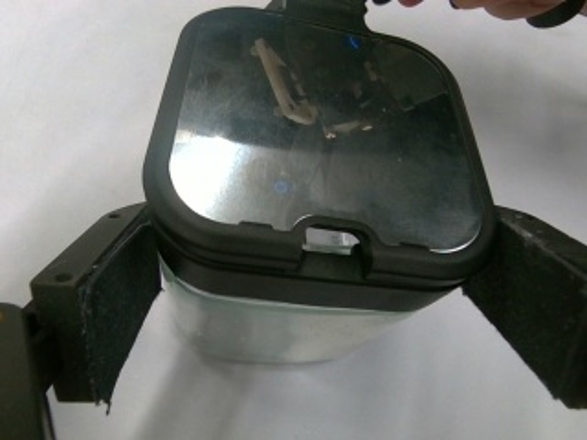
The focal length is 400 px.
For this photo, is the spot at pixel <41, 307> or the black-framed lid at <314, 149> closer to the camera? The spot at pixel <41, 307> is the nearer one.
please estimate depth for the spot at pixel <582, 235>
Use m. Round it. Approximately 0.21 m.
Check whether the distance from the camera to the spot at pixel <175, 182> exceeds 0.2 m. no
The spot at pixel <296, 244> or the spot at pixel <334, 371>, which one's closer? The spot at pixel <296, 244>, by the look of it.
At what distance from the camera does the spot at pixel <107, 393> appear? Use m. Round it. Approximately 0.07 m.
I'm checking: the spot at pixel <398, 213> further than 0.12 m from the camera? no
